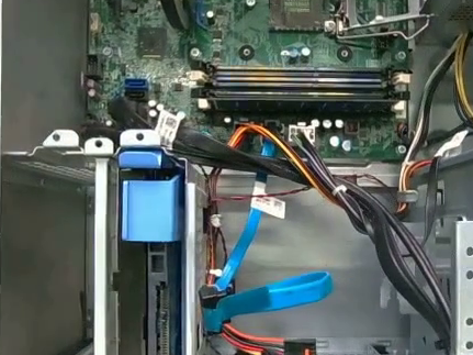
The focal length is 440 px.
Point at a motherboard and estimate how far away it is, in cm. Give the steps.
Pixel: (223, 37)
Edge pixels: (88, 55), (409, 55)
Span in pixels = 409 - 88 = 321 px
Real span ~ 24.2 cm
Distance = focal length * real span / span in pixels = 440 * 24.2 / 321 = 33.2 cm
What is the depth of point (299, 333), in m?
0.346
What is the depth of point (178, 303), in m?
0.203
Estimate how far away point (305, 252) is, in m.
0.348
